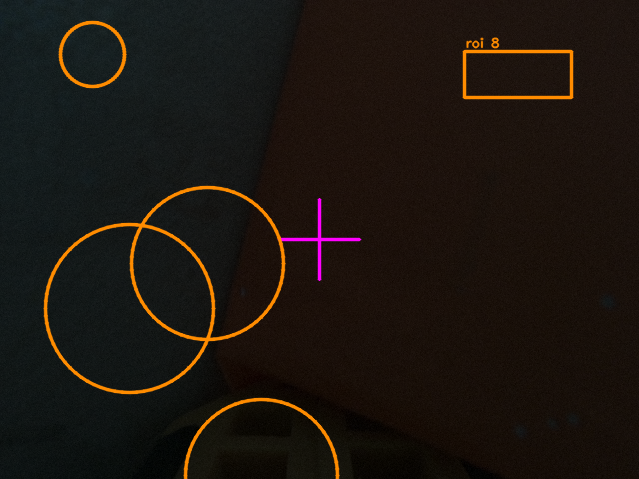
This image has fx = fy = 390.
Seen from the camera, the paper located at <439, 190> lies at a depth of 0.054 meters.
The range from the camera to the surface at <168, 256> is 0.065 meters.
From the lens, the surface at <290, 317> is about 0.065 meters away.
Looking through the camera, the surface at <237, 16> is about 0.066 meters away.
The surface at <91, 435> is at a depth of 0.061 meters.
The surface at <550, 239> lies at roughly 0.048 meters from the camera.
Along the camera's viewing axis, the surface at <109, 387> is 0.062 meters out.
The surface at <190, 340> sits 0.073 meters from the camera.
